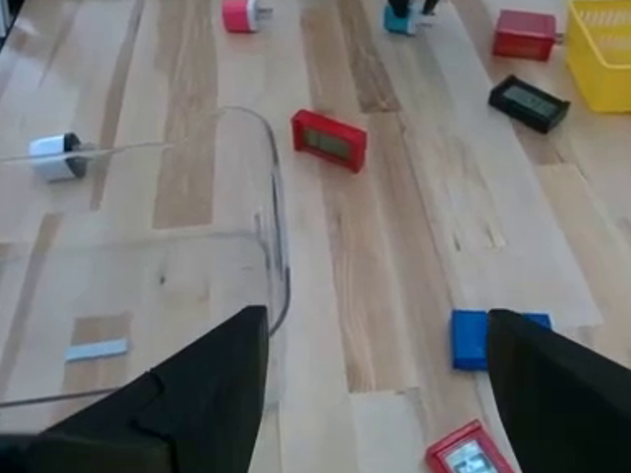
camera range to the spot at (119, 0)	0.634 m
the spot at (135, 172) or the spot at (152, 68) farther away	the spot at (152, 68)
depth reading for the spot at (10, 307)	0.375 m
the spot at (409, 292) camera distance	0.371 m
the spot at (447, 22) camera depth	0.581 m
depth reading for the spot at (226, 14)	0.570 m
